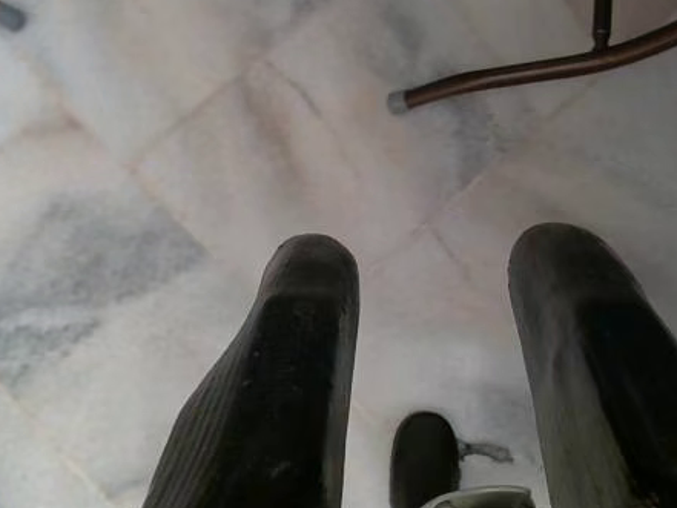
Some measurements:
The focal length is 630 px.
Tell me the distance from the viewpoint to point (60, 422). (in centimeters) Roughly 67.1 centimeters from the viewpoint.
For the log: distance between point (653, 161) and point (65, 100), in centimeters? I'd say 67.8 centimeters.
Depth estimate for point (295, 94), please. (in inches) Approximately 28.2 inches.
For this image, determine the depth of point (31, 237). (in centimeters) Approximately 70.5 centimeters.
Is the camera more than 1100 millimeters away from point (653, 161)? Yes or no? No.
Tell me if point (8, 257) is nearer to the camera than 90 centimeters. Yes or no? Yes.
